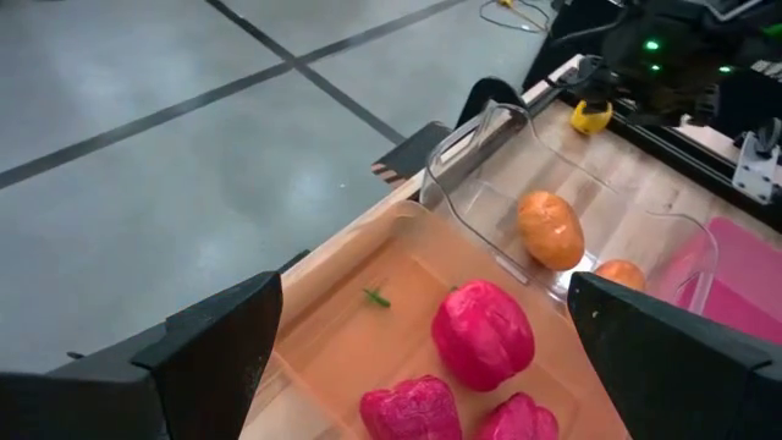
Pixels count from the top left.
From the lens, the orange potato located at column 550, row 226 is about 40.9 cm away.
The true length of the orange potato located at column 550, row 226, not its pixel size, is 8.9 cm.
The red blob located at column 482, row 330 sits 30.7 cm from the camera.
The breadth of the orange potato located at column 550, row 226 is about 5.8 cm.
